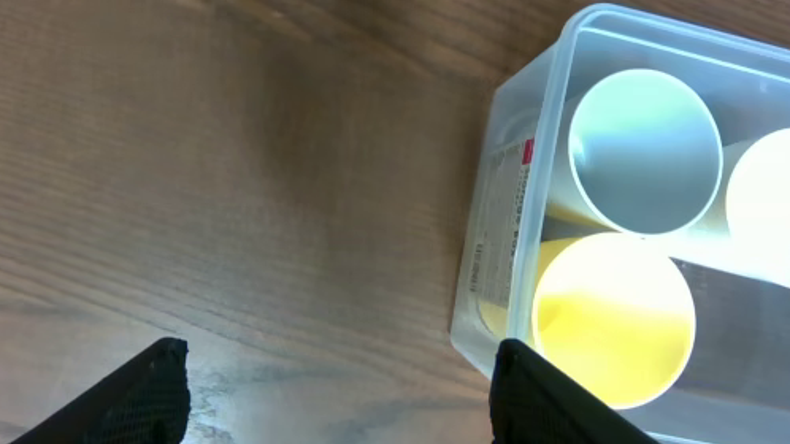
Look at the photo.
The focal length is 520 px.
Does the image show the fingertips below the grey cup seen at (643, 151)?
yes
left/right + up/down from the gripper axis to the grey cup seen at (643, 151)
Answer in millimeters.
156 mm right and 25 mm down
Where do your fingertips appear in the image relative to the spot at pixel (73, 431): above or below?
above
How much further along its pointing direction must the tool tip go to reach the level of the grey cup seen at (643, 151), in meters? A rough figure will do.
0.17 m
